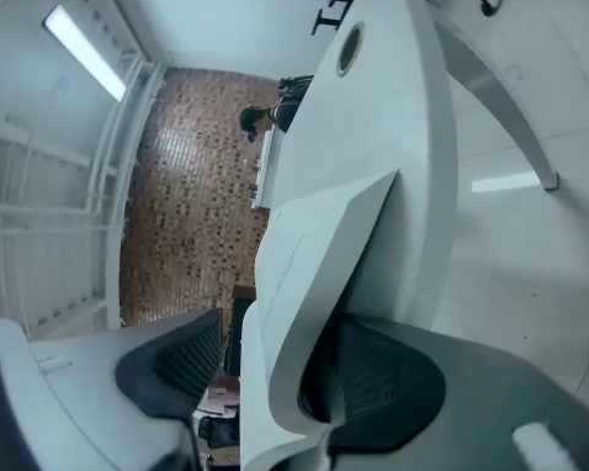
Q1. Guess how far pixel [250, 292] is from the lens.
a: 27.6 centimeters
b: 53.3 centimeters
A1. b

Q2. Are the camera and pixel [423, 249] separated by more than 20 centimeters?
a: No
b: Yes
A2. a

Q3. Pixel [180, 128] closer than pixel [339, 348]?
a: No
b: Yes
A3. a

